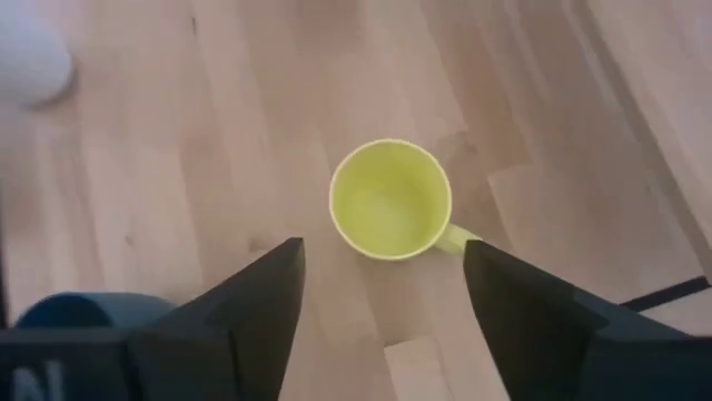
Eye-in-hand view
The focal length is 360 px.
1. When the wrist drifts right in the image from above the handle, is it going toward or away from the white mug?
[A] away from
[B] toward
[A] away from
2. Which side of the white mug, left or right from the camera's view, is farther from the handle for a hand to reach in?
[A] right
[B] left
[B] left
